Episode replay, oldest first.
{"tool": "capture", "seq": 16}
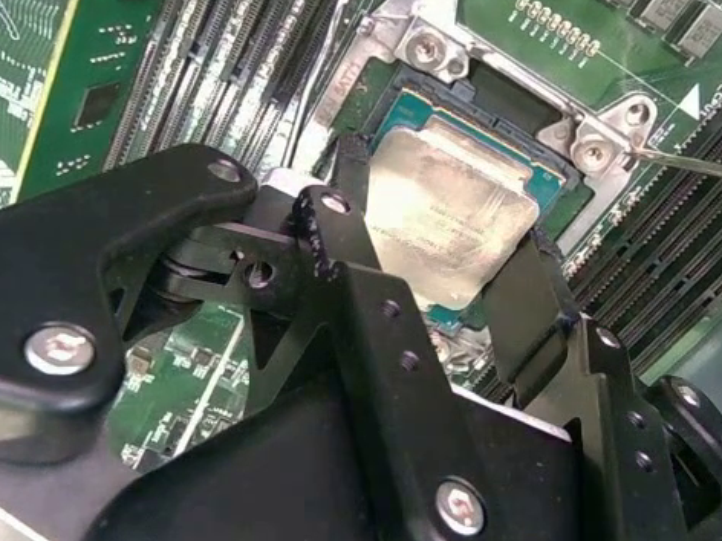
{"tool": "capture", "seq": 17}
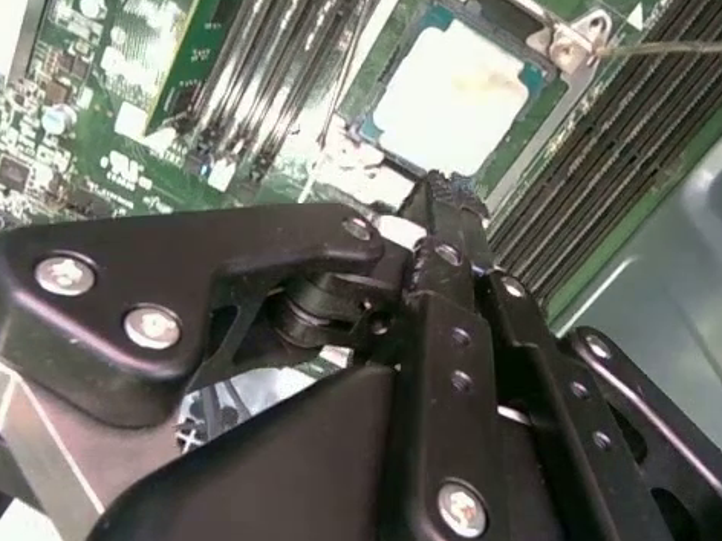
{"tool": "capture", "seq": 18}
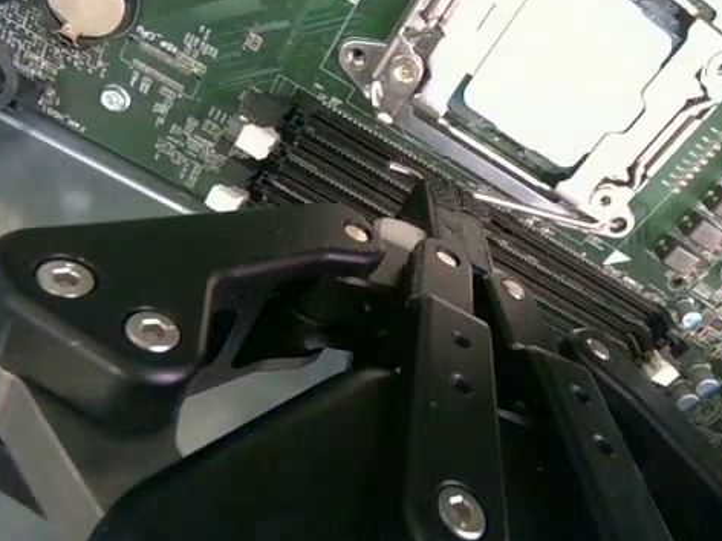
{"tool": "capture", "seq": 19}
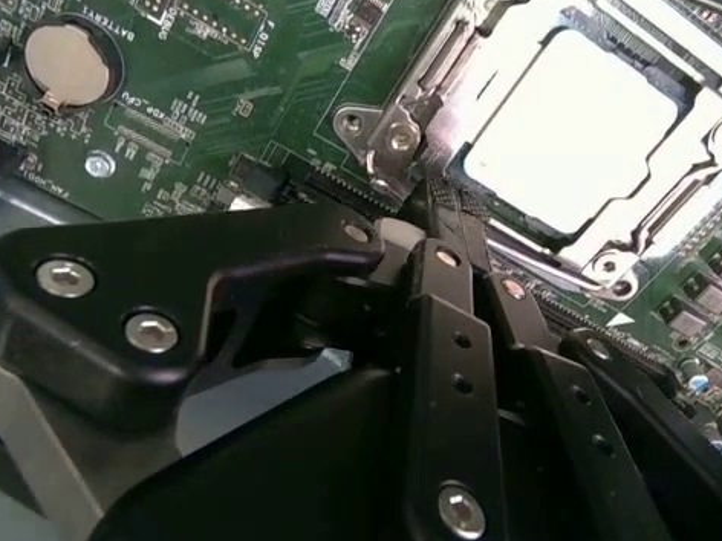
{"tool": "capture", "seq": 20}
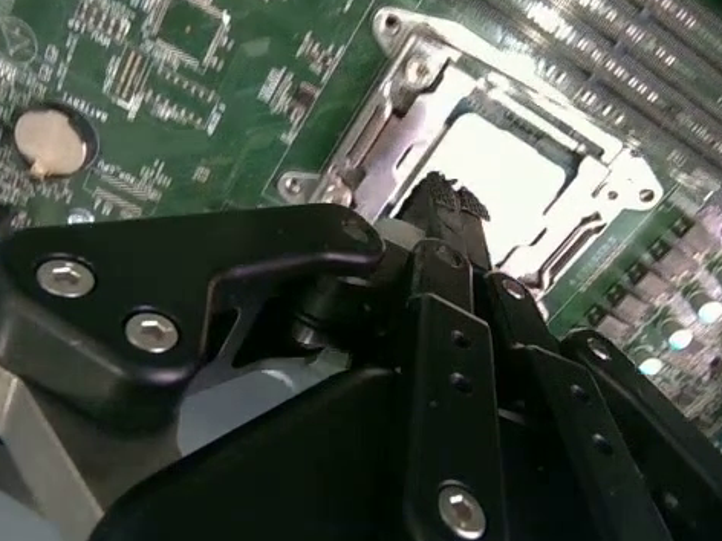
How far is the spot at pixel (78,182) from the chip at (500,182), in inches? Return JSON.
{"value_in": 5.1}
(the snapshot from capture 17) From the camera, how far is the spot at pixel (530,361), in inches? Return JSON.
{"value_in": 3.9}
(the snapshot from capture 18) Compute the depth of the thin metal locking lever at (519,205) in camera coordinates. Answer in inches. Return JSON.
{"value_in": 7.1}
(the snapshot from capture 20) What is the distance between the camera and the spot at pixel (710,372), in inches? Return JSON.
{"value_in": 8.6}
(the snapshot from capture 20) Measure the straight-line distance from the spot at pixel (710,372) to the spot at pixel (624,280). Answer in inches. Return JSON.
{"value_in": 2.3}
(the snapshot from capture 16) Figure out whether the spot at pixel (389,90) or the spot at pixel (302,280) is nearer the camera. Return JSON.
{"value": "spot at pixel (302,280)"}
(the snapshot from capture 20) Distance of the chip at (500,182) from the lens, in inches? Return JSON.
{"value_in": 6.9}
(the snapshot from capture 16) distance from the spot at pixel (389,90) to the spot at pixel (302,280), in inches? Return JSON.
{"value_in": 2.3}
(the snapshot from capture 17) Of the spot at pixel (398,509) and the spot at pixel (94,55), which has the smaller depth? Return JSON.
{"value": "spot at pixel (398,509)"}
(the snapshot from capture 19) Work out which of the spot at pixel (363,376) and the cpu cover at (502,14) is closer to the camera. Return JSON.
{"value": "spot at pixel (363,376)"}
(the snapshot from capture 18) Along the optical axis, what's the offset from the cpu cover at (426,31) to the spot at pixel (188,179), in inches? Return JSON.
{"value_in": 1.3}
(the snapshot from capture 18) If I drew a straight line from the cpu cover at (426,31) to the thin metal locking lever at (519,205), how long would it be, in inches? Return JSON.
{"value_in": 2.4}
